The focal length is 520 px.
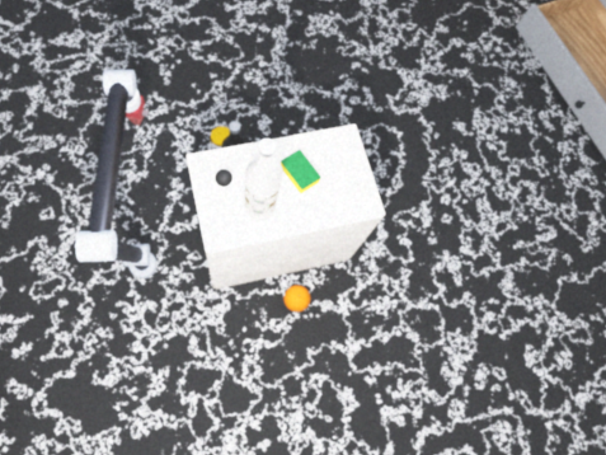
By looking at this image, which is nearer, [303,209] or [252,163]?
[252,163]

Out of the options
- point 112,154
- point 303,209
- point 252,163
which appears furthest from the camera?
point 303,209

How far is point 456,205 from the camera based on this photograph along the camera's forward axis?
171.1 cm

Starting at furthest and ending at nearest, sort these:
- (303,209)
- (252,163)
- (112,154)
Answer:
(303,209), (112,154), (252,163)

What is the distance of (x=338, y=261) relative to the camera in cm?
158.9

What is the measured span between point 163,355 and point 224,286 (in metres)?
0.26

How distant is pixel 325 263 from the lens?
157.8 centimetres

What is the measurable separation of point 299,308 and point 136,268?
1.589 feet

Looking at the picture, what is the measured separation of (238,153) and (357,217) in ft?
1.07

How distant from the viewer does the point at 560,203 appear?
176.0 cm

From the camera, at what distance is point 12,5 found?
175.0cm

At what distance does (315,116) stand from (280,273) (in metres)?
0.57

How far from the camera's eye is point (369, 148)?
174.0cm

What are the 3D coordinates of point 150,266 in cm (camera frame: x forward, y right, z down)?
(148.8, -44.5, 11.3)

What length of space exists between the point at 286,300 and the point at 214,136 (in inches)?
21.21

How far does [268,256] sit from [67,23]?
1168 mm

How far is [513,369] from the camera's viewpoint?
1.56m

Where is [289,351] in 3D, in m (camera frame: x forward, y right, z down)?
(1.497, -0.041, 0.356)

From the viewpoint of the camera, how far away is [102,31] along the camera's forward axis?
5.776ft

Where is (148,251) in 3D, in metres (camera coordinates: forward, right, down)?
(1.403, -0.427, 0.065)

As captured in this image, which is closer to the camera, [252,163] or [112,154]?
[252,163]

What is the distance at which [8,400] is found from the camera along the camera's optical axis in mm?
1362
